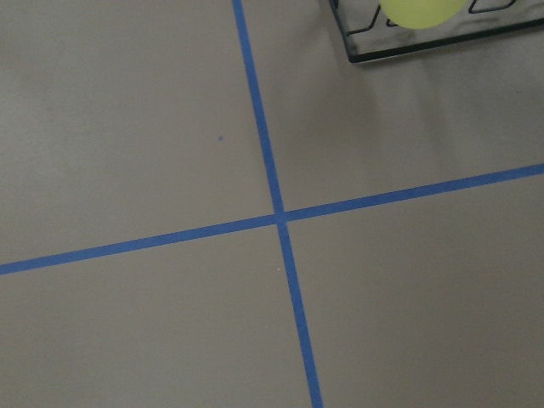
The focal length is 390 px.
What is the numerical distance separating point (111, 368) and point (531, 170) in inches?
17.79

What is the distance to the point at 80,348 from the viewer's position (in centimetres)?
38.2

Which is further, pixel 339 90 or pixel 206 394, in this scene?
pixel 339 90

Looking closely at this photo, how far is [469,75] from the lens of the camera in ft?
1.328

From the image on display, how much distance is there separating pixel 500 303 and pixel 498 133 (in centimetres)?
16.7

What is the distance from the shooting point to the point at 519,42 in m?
0.407

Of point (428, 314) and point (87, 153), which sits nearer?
point (428, 314)

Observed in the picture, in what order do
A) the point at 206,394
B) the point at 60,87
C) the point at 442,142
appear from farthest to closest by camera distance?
the point at 60,87 → the point at 442,142 → the point at 206,394

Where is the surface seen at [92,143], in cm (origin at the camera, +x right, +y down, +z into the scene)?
(-18.8, -6.5, 41.2)

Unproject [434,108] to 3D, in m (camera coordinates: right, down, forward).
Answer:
(0.165, -0.099, 0.401)

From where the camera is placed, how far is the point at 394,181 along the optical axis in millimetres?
392

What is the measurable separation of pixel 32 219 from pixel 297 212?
27.1cm

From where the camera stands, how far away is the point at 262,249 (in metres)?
0.388

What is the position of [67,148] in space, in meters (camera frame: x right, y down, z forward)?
(-0.214, -0.060, 0.413)

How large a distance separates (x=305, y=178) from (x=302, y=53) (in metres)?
0.135

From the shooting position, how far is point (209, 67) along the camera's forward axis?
41.9 cm

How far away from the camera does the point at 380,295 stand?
376 millimetres

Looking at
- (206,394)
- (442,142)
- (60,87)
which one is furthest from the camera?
(60,87)

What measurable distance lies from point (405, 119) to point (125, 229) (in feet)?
0.996

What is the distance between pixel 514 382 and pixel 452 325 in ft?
0.241

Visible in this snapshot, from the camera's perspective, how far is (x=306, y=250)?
15.20 inches

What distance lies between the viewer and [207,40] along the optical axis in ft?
1.388

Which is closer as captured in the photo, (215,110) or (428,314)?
(428,314)
